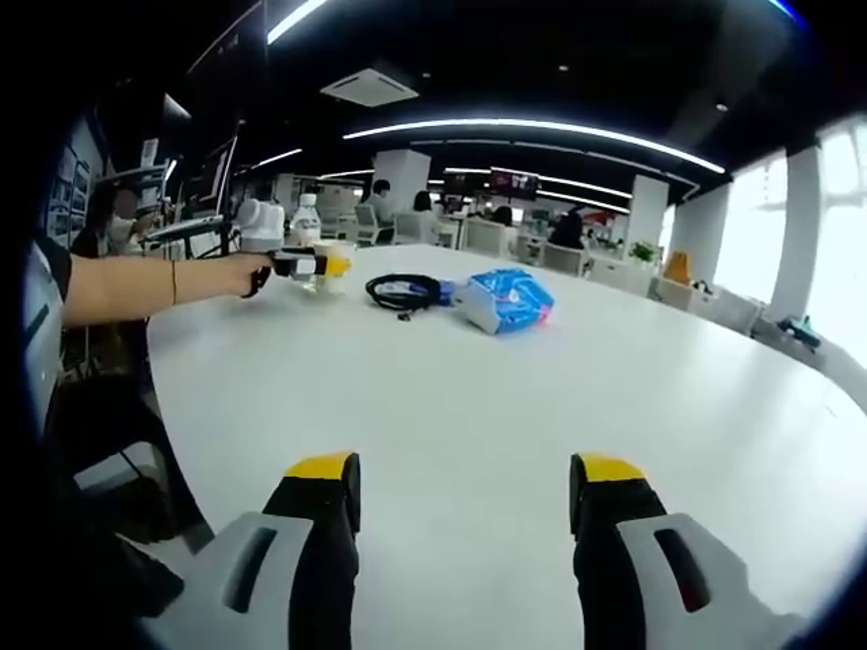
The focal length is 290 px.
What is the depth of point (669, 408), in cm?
26.6
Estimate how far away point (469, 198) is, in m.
4.672
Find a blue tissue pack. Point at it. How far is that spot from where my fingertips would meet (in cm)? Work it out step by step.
Where the fingertips would meet: pixel (482, 445), depth ≈ 12.8 cm
Blue tissue pack: pixel (504, 301), depth ≈ 41.2 cm
Forward = object depth - fingertip depth = 41.2 - 12.8 = 28.4 cm
Right of the fingertips ≈ 5.5 cm
Down from the fingertips ≈ -9.5 cm
Distance = sqrt(forward^2 + right^2 + down^2) = sqrt(28.4^2 + 5.5^2 + (-9.5)^2) = 30.4 cm
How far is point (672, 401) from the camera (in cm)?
28.0
